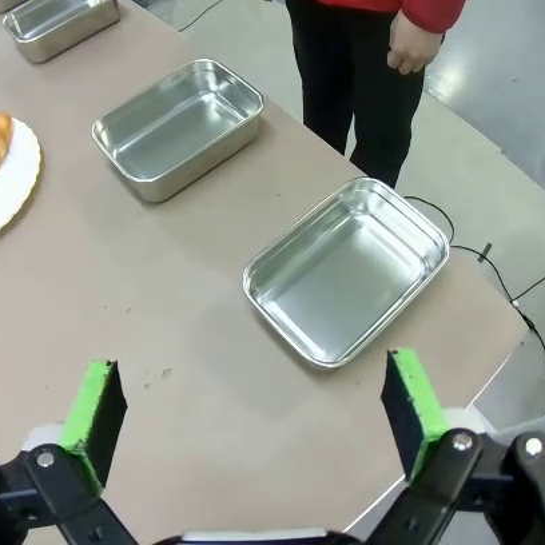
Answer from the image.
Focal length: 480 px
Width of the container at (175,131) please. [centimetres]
My estimate is 18.8 cm.
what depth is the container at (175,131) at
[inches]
The camera is 23.4 in from the container at (175,131).
